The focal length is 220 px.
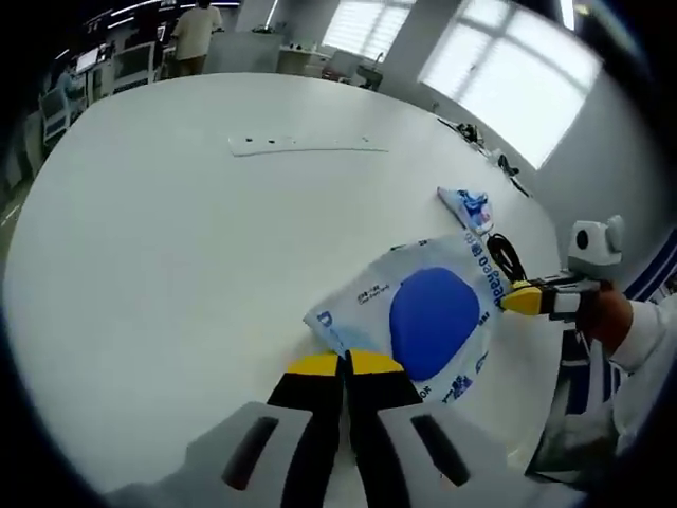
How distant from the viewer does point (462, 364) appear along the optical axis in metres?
0.14

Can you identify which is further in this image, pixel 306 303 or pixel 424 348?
pixel 306 303

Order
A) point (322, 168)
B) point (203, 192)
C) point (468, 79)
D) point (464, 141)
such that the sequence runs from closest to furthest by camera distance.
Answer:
point (203, 192) → point (322, 168) → point (464, 141) → point (468, 79)

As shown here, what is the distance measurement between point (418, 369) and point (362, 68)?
3.16 m

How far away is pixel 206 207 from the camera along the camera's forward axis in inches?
7.16

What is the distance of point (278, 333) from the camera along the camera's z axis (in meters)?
0.14

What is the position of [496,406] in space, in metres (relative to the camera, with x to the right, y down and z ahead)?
(0.167, 0.172, 0.158)

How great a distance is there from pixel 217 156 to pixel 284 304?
0.21 metres

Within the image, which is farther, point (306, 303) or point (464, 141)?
point (464, 141)

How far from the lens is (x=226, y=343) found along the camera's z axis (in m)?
0.13

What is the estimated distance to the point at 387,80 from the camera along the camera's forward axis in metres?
2.33

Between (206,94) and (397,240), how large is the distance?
1.726 feet

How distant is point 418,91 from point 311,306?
9.608 ft

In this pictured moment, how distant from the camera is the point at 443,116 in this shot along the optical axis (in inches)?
79.48

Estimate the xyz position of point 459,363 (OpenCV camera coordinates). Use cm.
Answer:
(8.9, 8.7, 14.2)

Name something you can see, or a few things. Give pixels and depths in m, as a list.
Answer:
- bench (159,233): 0.147 m

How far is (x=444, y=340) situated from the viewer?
0.14 m

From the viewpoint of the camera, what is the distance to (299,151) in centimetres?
29.3
